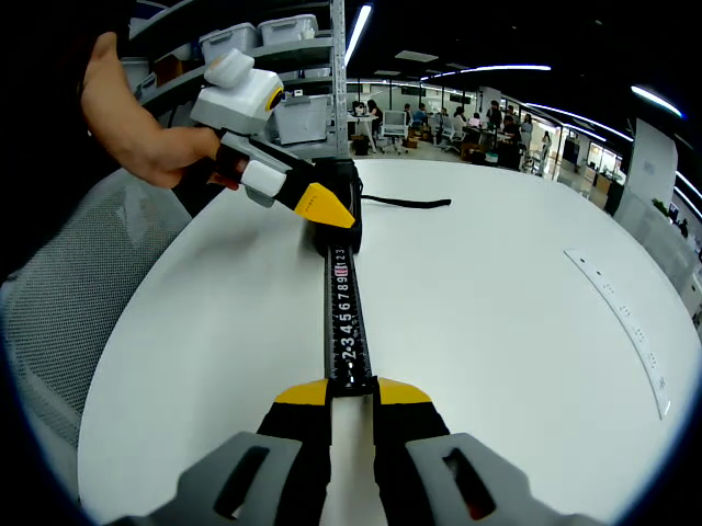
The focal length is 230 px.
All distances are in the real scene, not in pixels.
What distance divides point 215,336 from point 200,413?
64 millimetres

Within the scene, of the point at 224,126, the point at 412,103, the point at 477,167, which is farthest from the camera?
the point at 412,103

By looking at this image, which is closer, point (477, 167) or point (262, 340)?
point (262, 340)

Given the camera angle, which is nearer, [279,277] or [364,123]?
[279,277]

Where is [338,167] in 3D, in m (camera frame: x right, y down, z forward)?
(-0.015, -0.094, 0.197)

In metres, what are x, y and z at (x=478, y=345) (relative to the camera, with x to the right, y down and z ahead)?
(0.087, 0.053, 0.141)

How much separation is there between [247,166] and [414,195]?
0.27m

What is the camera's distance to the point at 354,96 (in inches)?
185.49

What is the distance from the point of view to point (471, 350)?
139mm

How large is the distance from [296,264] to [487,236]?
226 millimetres

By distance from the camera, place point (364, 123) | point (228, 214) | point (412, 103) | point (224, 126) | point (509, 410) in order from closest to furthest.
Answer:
point (509, 410) → point (224, 126) → point (228, 214) → point (364, 123) → point (412, 103)

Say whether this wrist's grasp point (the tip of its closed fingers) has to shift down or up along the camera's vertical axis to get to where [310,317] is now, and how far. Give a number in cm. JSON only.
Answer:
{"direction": "up", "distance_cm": 2.7}

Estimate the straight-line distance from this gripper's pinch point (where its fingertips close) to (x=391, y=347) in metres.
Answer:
0.03

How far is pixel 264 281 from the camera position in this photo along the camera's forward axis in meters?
0.20

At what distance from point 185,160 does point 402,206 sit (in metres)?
0.27

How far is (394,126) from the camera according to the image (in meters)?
3.37

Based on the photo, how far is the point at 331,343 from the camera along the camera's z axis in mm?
135

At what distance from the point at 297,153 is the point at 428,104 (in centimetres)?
580.1

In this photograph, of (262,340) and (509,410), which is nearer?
(509,410)

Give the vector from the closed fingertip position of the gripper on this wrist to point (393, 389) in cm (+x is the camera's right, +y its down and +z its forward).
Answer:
(1.3, -1.0, -3.5)

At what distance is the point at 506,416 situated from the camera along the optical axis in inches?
3.84

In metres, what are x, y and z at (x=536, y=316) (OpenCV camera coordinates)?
(0.159, 0.040, 0.154)

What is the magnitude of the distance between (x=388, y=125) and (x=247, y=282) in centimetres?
408.6

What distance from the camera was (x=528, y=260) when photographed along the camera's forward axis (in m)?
0.21

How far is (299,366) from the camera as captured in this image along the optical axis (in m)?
0.14

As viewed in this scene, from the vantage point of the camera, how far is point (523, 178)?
0.53 metres

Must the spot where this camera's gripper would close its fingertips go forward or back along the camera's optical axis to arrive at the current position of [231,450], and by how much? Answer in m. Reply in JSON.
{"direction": "back", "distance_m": 0.079}
